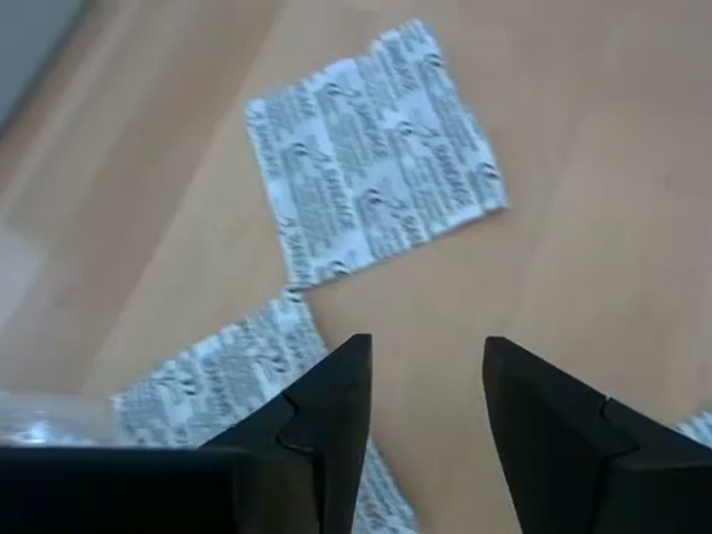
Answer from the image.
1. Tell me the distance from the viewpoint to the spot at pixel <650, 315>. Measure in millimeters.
143 mm
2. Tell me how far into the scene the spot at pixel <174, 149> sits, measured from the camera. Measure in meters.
0.211 m
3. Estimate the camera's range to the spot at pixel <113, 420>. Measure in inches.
7.0 in
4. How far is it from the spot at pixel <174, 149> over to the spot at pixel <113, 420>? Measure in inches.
4.4 in
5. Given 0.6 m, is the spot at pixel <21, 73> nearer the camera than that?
yep
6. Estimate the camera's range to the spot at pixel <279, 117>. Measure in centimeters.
20.2 cm
